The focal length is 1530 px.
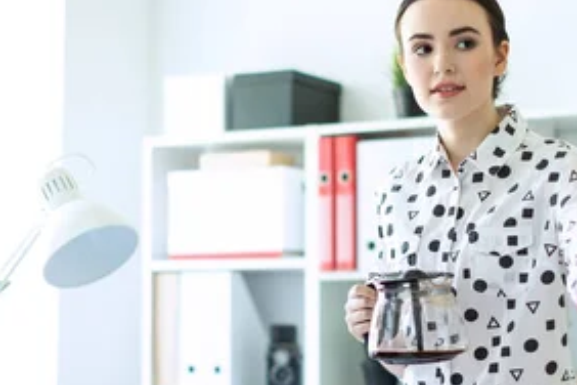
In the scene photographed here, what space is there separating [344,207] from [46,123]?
3.23ft

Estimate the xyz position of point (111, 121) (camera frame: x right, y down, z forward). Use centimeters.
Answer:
(-52, -21, 452)

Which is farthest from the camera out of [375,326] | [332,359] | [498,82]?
[332,359]

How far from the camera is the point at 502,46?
2.34m

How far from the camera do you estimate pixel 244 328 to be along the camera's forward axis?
417 centimetres

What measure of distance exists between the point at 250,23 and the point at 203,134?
497 mm

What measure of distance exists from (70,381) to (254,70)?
3.43 ft

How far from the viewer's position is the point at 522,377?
2.18m

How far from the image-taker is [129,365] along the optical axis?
451 centimetres

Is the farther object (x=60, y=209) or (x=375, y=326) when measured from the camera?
(x=60, y=209)

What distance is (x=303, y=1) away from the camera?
14.6 feet

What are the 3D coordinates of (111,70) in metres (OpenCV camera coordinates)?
(-0.52, -0.36, 4.54)

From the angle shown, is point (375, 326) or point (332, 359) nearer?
point (375, 326)

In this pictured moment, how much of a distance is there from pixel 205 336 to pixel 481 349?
200 cm

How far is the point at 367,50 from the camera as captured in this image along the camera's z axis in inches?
169

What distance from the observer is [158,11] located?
4719 mm

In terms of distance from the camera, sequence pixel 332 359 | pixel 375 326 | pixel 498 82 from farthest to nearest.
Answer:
1. pixel 332 359
2. pixel 498 82
3. pixel 375 326

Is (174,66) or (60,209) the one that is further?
(174,66)

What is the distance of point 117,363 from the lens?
4461 millimetres

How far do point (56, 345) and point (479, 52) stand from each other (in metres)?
2.29

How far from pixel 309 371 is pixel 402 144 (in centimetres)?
63

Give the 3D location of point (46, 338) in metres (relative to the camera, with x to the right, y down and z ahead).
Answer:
(-0.68, 0.41, 4.28)

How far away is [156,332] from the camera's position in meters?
4.22
